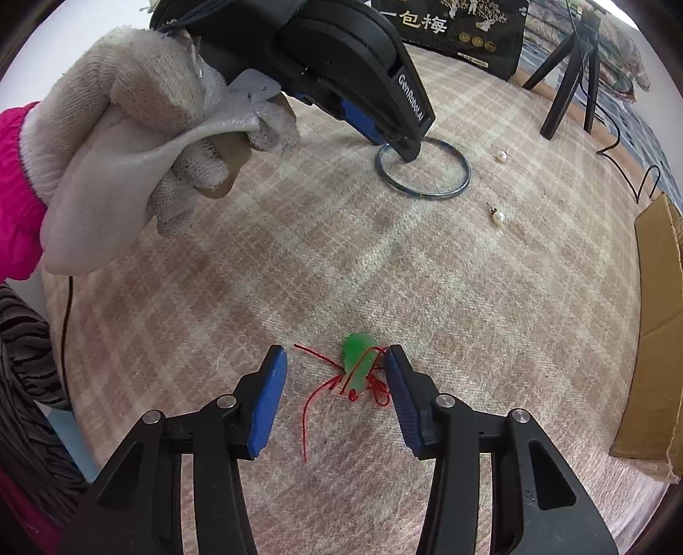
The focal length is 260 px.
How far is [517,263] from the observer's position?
0.133 meters

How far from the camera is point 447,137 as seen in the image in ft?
0.574

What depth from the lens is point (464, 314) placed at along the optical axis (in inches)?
4.96

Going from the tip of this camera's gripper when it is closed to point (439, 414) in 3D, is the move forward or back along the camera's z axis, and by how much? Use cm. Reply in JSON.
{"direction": "back", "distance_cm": 5.9}

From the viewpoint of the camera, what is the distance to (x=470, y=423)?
0.063 m

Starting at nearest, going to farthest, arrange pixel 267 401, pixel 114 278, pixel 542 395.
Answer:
pixel 267 401 → pixel 542 395 → pixel 114 278

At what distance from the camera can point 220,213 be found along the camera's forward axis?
164 mm

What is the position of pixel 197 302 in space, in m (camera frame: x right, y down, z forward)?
(-0.084, 0.012, 0.144)

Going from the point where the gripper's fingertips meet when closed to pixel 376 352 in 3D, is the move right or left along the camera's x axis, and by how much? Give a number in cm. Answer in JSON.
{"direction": "right", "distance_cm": 1.8}

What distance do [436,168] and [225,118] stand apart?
145 mm

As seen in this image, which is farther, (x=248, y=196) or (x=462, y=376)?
(x=248, y=196)

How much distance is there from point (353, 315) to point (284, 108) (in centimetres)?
10.3

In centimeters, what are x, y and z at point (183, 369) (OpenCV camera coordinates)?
(-9.0, 5.1, 13.1)

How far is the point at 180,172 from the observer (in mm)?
80

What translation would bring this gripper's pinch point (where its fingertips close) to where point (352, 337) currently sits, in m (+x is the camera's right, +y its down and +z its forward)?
(0.007, -0.011, -0.004)

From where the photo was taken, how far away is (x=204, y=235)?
16.0 centimetres

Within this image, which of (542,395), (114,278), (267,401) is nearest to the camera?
(267,401)

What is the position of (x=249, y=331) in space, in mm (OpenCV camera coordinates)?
(-46, 26, 134)

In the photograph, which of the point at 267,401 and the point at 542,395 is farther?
the point at 542,395

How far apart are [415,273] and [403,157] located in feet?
0.286

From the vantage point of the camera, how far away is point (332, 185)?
0.163 metres

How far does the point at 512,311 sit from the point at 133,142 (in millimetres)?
188

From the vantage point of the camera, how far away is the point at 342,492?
0.328 ft

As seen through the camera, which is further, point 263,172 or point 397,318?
point 263,172

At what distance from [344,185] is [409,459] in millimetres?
163

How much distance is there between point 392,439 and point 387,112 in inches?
5.80

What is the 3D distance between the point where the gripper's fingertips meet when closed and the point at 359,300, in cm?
3.0
